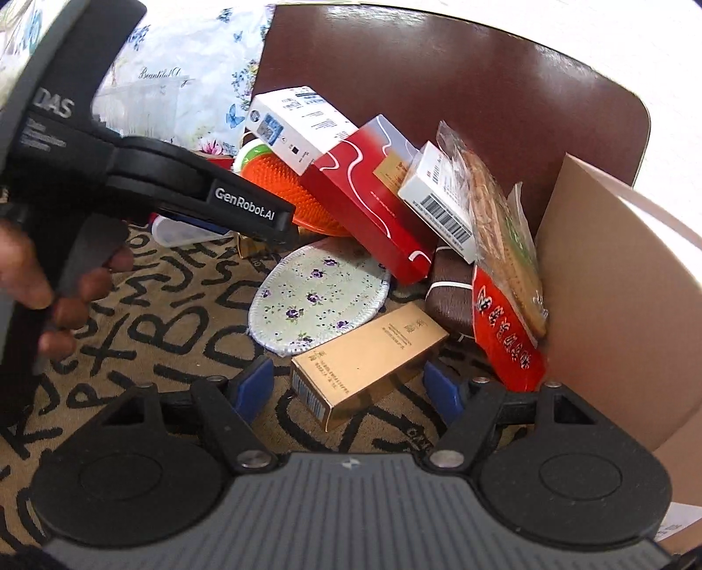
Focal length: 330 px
Point x=167, y=122 lies at roughly 0.404 m from the camera.
The camera is separated from point x=161, y=62 by 0.376 m.
Ranking point x=145, y=165 and point x=586, y=74 by depth, the farther comes out as point x=586, y=74.
